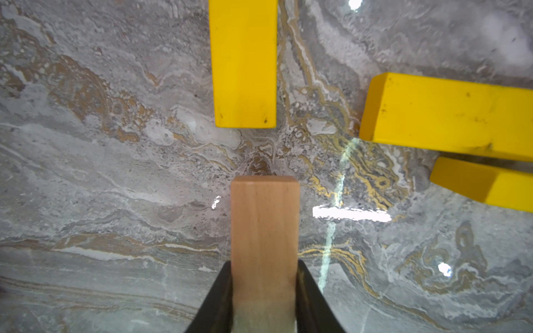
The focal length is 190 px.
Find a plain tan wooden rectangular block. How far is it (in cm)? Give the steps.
Location: (265, 197)
Edges: (231, 254), (297, 254)
Size in pixels = 297 − 231 = 66 px
Real size ≈ 2.8 cm
Distance = focal length × real size ÷ size in pixels = 190 × 2.8 ÷ 66 = 8.1 cm
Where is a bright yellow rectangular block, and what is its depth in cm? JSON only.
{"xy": [452, 116], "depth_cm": 8.4}
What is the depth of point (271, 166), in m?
0.11
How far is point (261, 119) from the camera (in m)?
0.09
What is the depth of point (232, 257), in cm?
8.0
